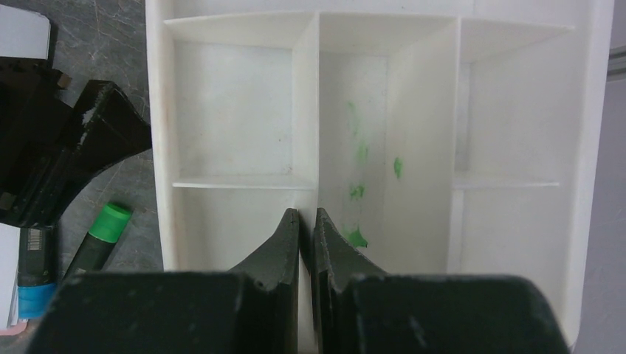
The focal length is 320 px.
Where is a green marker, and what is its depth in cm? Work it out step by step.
Location: (100, 239)
Endpoints: (84, 237), (110, 251)
Apparent size = sqrt((110 - 84)**2 + (251 - 237)**2) = 30 px
Actual size ~ 2.7 cm
Distance = focal length * actual size / apparent size = 320 * 2.7 / 30 = 28.8 cm
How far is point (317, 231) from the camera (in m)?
0.11
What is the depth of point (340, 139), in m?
0.16
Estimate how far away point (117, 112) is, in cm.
22.3
